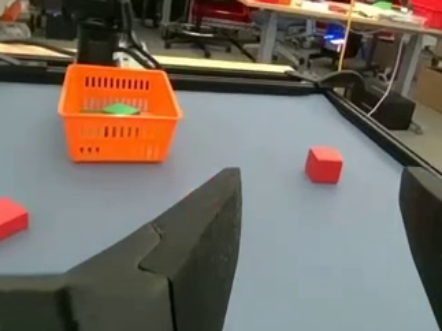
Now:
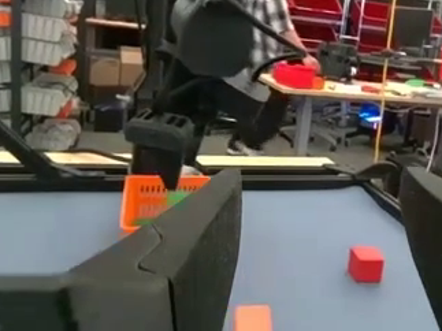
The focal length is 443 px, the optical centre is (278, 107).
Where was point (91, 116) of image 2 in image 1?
[42, 22]
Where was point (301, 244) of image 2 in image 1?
[259, 144]
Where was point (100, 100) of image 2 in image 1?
[51, 4]
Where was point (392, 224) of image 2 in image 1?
[351, 131]
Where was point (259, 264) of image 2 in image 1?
[213, 161]
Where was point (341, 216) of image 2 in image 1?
[301, 121]
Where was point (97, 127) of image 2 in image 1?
[49, 34]
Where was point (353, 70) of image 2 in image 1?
out of view
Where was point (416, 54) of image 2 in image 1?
out of view
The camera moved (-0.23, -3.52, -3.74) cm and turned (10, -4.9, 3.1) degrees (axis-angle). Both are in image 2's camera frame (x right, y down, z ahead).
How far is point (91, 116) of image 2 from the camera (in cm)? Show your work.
In image 1: (42, 22)
Lens distortion: small
Without the rotation = (42, 22) rotated by (-10, 4.9, -3.1) degrees = (90, 113)
Parallax in y = 113 - 116 = -3 px, too small to triangulate
Estimated depth ~ 335.1 cm
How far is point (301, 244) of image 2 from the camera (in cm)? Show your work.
In image 1: (259, 144)
Lens distortion: small
Without the rotation = (259, 144) rotated by (-10, 4.9, -3.1) degrees = (301, 224)
Parallax in y = 224 - 244 = -20 px
Pixels from centre = 224 - 107 = 117 px
Depth = (focal length * move down - pixels from centre * move ahead) / parallax = (443 * (-3.52) - 117 * (-3.74)) / (-20) = (-1559.36 - (-437.58)) / (-20) = -1121.78 / (-20) = 56.1 cm
